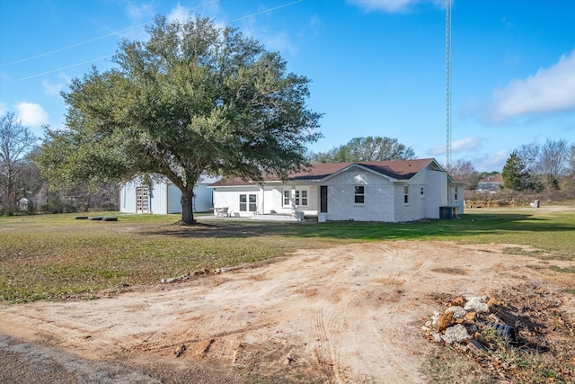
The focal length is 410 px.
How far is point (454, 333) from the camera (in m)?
4.758
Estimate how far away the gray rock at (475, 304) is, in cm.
566.4
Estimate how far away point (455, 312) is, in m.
5.443
